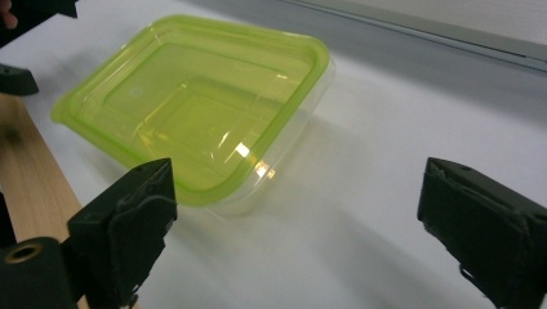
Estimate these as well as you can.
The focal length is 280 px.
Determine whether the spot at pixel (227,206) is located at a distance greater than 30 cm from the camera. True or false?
false
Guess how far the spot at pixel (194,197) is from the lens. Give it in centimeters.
12.0
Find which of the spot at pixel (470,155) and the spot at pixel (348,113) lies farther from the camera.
spot at pixel (348,113)
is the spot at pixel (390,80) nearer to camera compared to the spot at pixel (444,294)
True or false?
false
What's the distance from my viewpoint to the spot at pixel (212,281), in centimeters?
14.6
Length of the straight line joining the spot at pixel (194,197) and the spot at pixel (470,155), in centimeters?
14.3
